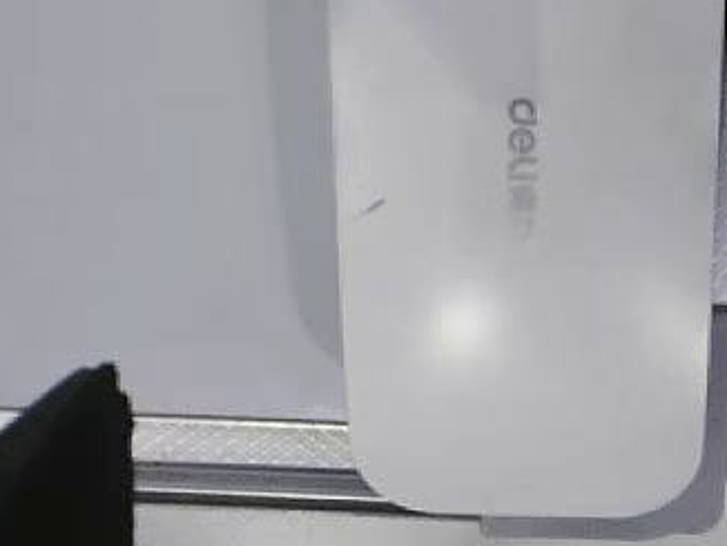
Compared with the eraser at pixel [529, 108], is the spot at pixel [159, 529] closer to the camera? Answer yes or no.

No.

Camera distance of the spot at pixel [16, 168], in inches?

8.9 in or so.

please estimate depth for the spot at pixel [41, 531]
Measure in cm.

Approximately 9.8 cm.

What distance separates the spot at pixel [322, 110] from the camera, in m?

I'd estimate 0.215 m.

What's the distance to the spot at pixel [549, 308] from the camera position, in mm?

About 182 mm.

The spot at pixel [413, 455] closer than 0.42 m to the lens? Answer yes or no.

Yes.

